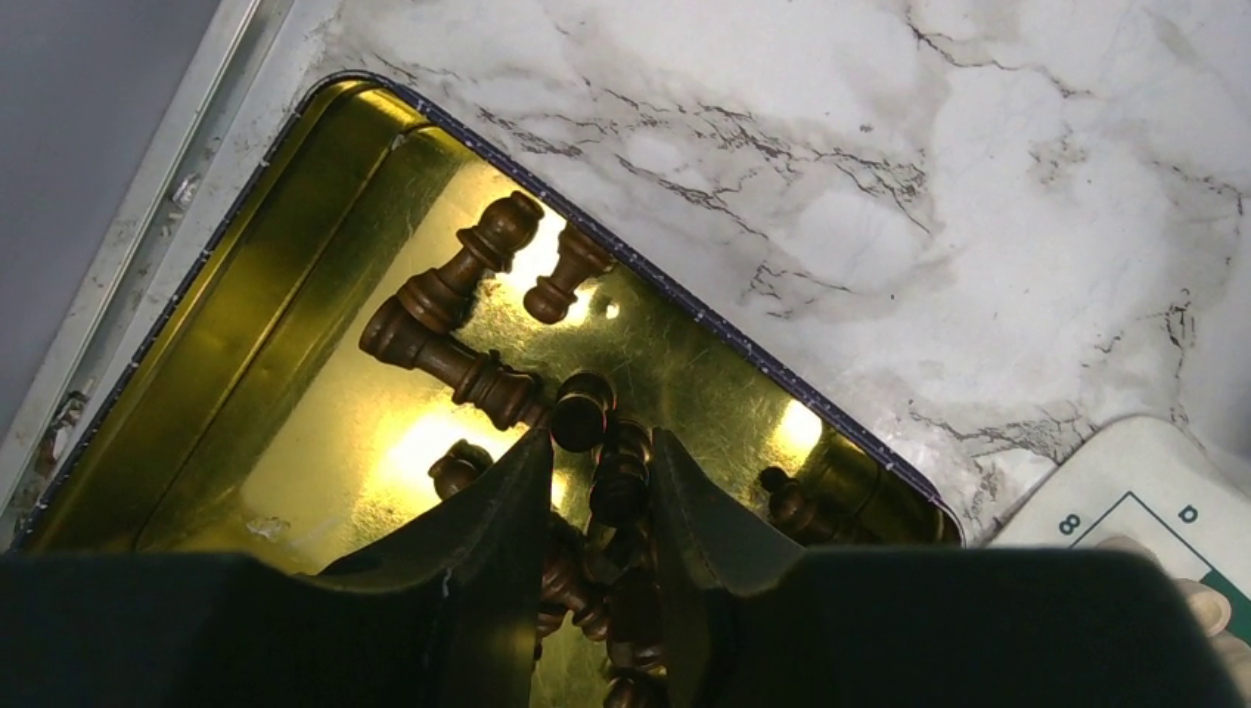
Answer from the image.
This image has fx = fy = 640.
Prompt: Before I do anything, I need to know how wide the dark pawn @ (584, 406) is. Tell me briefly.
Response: Around 0.013 meters, I'd say.

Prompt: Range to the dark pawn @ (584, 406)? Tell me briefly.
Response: Somewhere near 0.157 meters.

